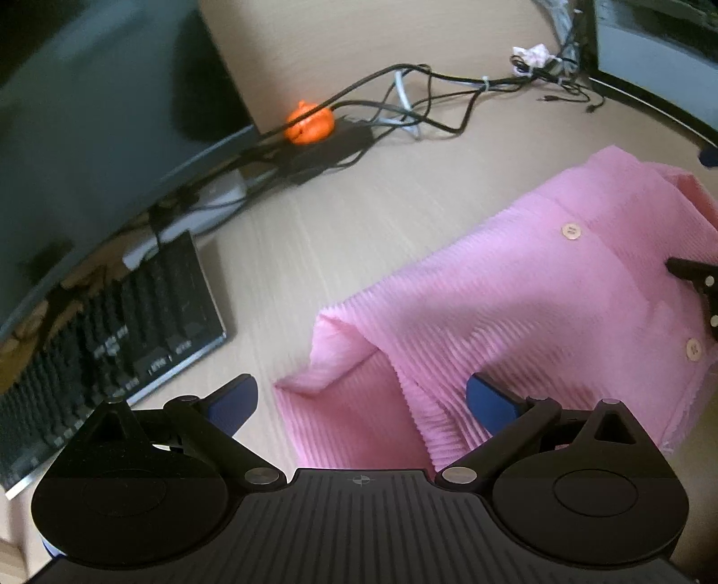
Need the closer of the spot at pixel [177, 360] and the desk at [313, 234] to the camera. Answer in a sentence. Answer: Comparing the spot at pixel [177, 360] and the desk at [313, 234], the smaller distance from the camera belongs to the spot at pixel [177, 360].
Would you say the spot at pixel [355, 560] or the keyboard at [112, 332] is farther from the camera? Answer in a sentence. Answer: Of the spot at pixel [355, 560] and the keyboard at [112, 332], the one farther from the camera is the keyboard at [112, 332].
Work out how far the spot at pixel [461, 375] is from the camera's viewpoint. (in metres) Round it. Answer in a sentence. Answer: The spot at pixel [461, 375] is at a depth of 0.15 m.
